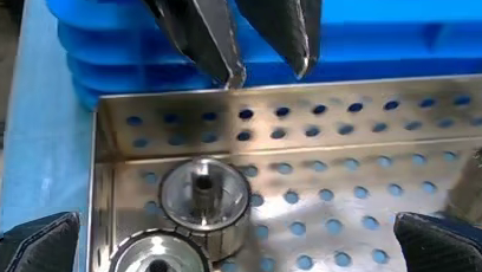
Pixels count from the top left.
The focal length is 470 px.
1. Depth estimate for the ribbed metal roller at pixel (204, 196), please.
approximately 163 mm
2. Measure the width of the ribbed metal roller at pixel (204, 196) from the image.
approximately 37 mm
